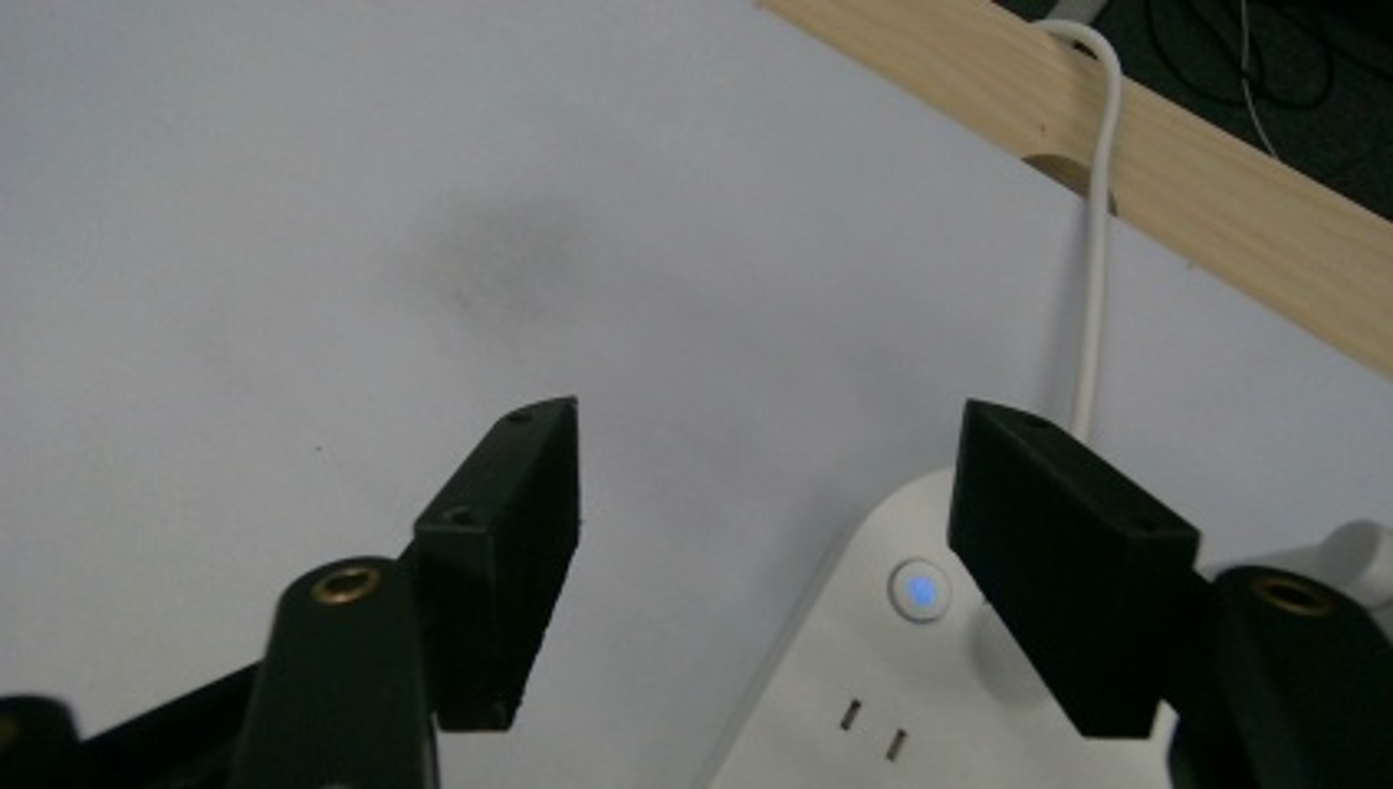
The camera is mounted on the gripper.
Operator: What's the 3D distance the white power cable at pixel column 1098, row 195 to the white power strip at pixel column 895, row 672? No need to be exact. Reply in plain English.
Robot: The estimated distance from the white power strip at pixel column 895, row 672 to the white power cable at pixel column 1098, row 195 is 20 centimeters.
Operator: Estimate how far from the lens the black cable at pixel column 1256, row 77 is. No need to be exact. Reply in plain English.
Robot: The distance from the camera to the black cable at pixel column 1256, row 77 is 103 centimeters.
